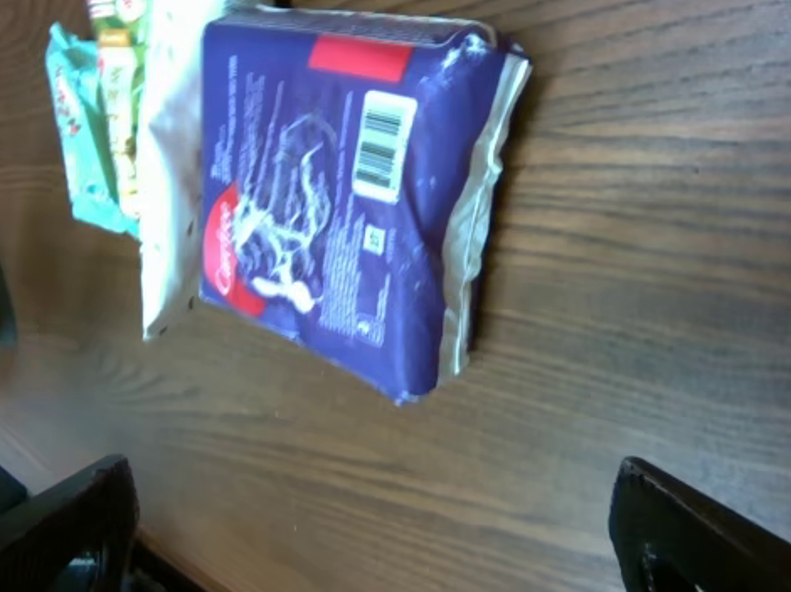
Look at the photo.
If someone named the wrong side of the white barcode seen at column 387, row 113 for the teal packet seen at column 69, row 52 from the camera's view, which side would a correction say: left or right?
[A] right
[B] left

B

Pushing the white barcode in a straight line until it touches the teal packet seen at column 69, row 52: which way does the white barcode travel in the camera's view, right or left?
[A] right
[B] left

B

Moving at the same steady speed straight from the camera, which could the gripper reach first, the teal packet seen at column 69, row 52 or the white barcode?
[A] the teal packet
[B] the white barcode

B

